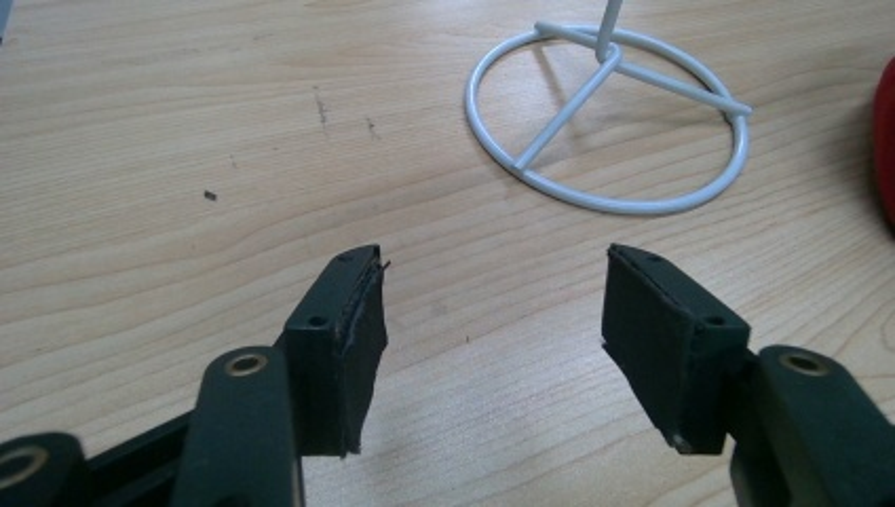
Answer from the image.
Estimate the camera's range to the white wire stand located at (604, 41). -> In this image, the depth of the white wire stand located at (604, 41) is roughly 7.7 in.
